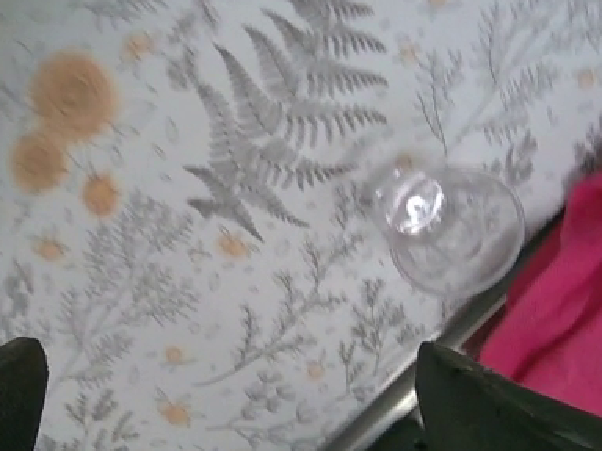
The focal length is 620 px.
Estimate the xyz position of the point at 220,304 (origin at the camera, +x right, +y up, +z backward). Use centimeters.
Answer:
(-4.9, -4.8, -36.7)

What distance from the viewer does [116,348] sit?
0.365 meters

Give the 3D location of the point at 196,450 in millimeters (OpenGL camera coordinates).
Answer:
(-68, -148, -388)

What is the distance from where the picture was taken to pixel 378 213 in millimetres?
366

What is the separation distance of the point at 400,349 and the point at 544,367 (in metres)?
0.081

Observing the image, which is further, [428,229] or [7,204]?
[428,229]

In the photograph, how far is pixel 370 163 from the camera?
0.359 meters

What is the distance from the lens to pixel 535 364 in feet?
1.181

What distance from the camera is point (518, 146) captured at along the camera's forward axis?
368mm

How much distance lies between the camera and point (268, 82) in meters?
0.342

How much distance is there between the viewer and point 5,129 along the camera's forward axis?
0.328 m

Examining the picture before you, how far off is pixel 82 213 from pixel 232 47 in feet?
0.412

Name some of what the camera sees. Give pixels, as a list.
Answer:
- lone clear glass tumbler [450, 220]

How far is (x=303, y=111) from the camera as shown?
13.68 inches

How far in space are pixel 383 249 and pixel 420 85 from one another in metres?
0.094

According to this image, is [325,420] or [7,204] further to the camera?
[325,420]

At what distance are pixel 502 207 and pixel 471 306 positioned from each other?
0.062 metres

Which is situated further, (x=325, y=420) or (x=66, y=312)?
(x=325, y=420)
